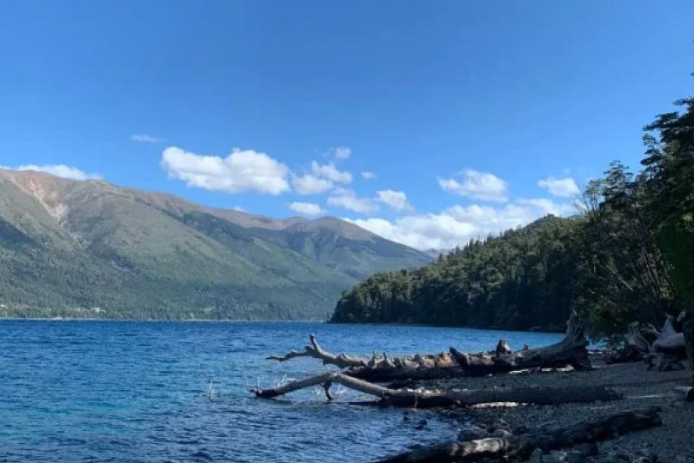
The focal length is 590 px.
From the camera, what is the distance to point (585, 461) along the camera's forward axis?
13.4 metres

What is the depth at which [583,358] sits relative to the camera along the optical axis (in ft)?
112

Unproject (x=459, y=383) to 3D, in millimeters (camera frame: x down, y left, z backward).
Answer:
(8262, -6113, -32165)

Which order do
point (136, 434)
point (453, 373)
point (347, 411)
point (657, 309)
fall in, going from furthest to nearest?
point (657, 309) → point (453, 373) → point (347, 411) → point (136, 434)

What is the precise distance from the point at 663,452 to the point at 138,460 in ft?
46.5

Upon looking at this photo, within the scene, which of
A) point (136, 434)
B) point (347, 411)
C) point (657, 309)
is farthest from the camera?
point (657, 309)

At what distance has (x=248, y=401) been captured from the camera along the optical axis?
29.0 m

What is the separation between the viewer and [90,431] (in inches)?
867

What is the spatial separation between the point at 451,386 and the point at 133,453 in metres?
17.9

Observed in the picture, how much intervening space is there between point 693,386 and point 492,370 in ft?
46.9

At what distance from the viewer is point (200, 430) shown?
872 inches

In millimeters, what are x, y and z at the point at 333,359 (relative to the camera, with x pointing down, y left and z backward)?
(7338, 773, -34017)

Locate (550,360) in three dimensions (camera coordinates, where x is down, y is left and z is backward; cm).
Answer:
(729, -1149, -3353)

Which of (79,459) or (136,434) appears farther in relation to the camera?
(136,434)

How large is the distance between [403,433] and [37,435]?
1301 centimetres

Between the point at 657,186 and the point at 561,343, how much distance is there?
1410cm

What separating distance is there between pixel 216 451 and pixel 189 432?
3483 millimetres

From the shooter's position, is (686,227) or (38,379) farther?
(38,379)

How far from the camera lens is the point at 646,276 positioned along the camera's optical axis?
48160mm

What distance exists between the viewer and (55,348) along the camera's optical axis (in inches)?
2670

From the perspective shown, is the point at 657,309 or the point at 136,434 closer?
the point at 136,434

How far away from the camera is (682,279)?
1716cm

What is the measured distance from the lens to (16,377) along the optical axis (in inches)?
1531
